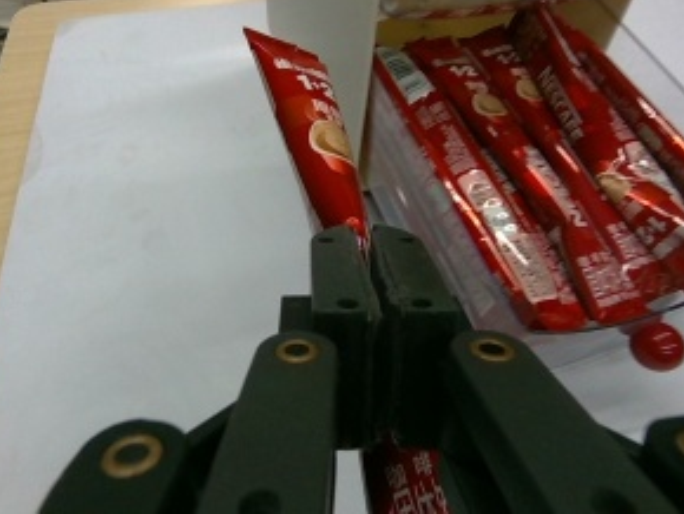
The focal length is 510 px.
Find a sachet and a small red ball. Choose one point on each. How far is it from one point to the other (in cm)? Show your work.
Sachet: at (317, 145), depth ≈ 13.0 cm
Small red ball: at (656, 345), depth ≈ 17.5 cm
Offset across the image ≈ 13.2 cm
Depth offset = 17.5 − 13.0 = 4.5 cm
Distance = √(offset across the image² + depth offset²) = √(13.2² + 4.5²) = 13.9 cm
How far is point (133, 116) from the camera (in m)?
0.312
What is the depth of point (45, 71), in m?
0.372
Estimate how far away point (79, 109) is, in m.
0.315
